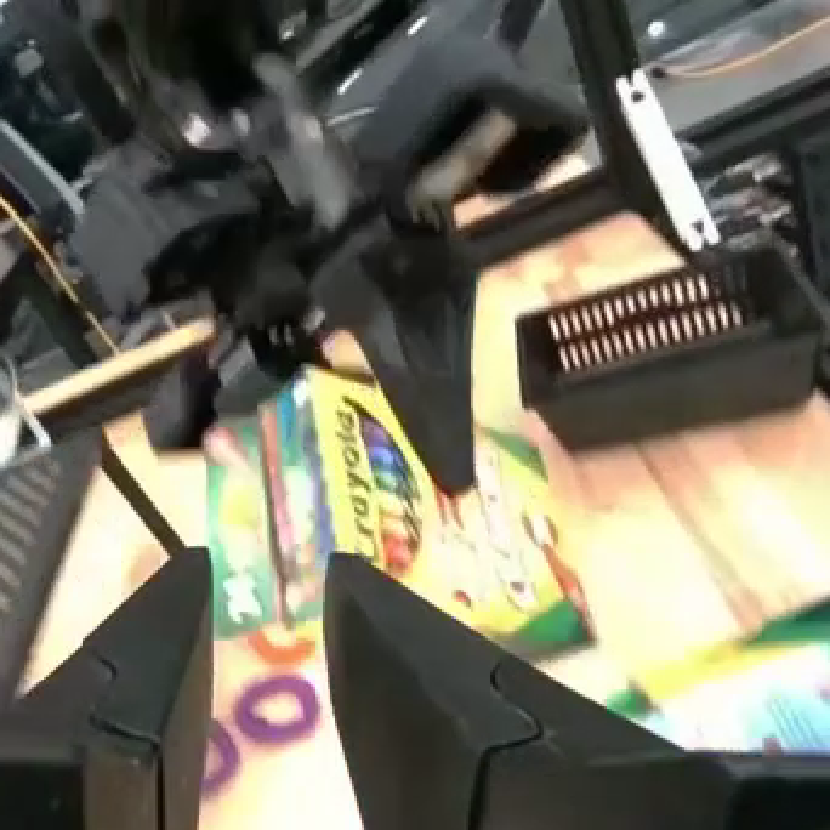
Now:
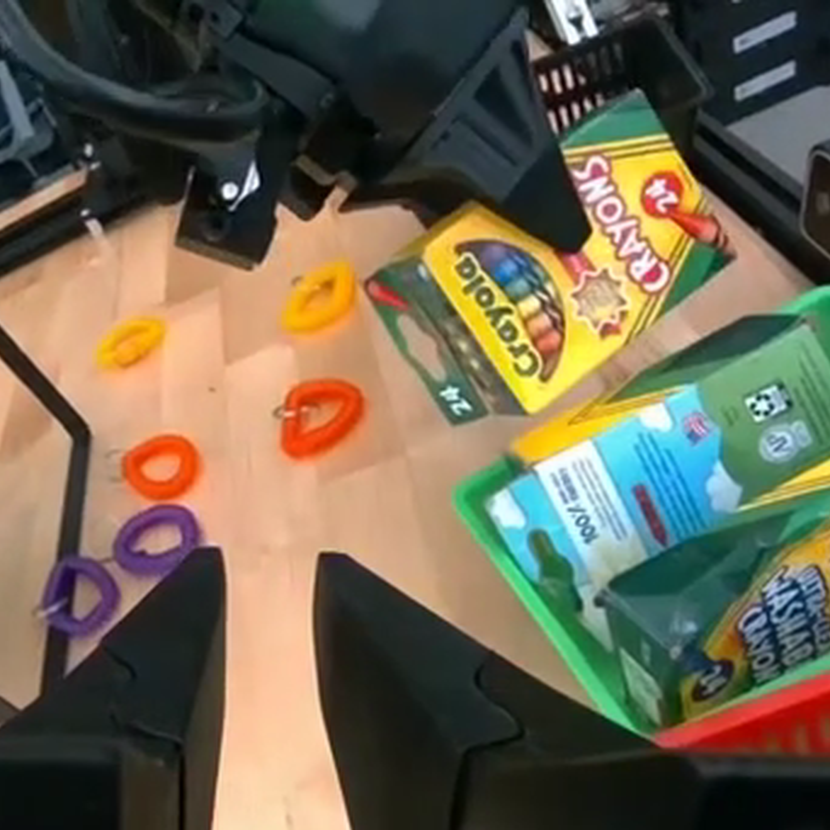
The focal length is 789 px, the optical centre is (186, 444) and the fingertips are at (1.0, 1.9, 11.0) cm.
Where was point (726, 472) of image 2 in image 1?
out of view
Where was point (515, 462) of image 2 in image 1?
[641, 694]
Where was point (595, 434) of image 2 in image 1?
[727, 677]
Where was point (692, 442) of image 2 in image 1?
[824, 703]
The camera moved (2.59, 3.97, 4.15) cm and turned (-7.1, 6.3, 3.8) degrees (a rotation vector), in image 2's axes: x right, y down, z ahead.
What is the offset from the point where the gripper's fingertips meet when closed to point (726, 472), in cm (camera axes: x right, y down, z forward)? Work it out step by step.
In image 1: out of view, so can't triangulate
Depth by eye ≈ 25.2 cm
Right of the camera ≈ 17.5 cm
Down from the camera ≈ 0.9 cm
Offset = (right, down, depth) - fingertips = (17.5, 0.9, 25.2) - (1.0, 1.9, 11.0) = (16.5, -1.0, 14.2) cm
Is that point where the fingertips would close? no
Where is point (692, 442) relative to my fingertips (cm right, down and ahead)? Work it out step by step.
In image 1: (824, 703)
Lens distortion: small
Without the rotation = (824, 703) rotated by (7.1, -6.3, -3.8) degrees = (688, 548)
Disparity in y = 548 - 442 = 106 px
Pixels from centre = 548 - 444 = 104 px
Depth = (focal length * move down - pixels from centre * move ahead) / disparity = (789 * 3.97 - 104 * 4.15) / 106 = (3132.33 - 431.6) / 106 = 2700.73 / 106 = 25.5 cm
Right of the camera ≈ 16.6 cm
Down from the camera ≈ 0.0 cm
Offset = (right, down, depth) - fingertips = (16.6, 0.0, 25.5) - (1.0, 1.9, 11.0) = (15.6, -1.9, 14.5) cm
Is that point where the fingertips would close? no
